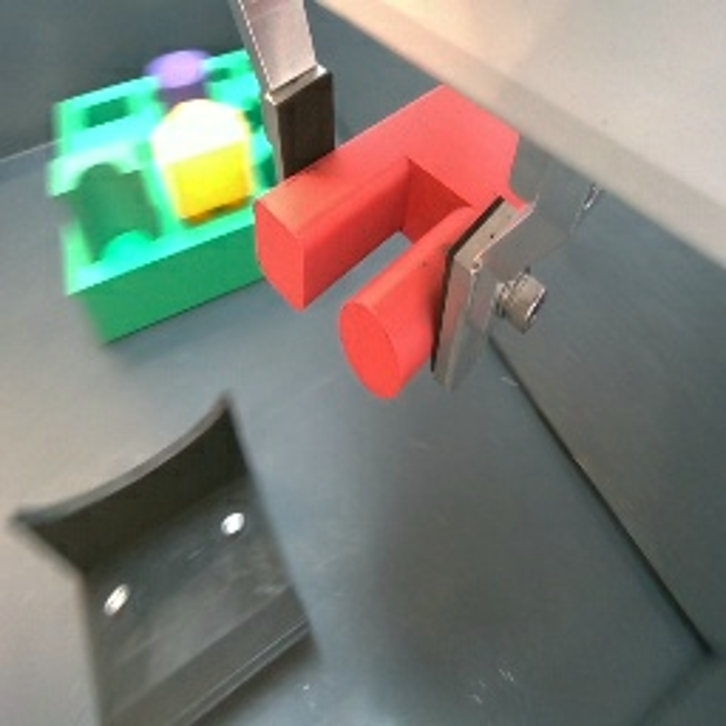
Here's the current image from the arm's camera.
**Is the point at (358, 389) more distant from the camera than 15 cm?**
yes

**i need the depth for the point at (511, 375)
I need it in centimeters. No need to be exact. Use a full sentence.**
In this image, the depth of the point at (511, 375) is roughly 36 cm.

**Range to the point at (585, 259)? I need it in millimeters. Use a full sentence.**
The distance between the lens and the point at (585, 259) is 320 mm.

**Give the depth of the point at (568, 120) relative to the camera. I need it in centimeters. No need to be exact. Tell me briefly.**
The depth of the point at (568, 120) is 7 cm.

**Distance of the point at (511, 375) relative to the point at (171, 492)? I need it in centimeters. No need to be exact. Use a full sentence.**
The actual distance between the point at (171, 492) and the point at (511, 375) is close to 26 cm.

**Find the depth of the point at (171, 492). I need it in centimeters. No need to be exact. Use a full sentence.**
Looking through the camera, the point at (171, 492) is about 28 cm away.

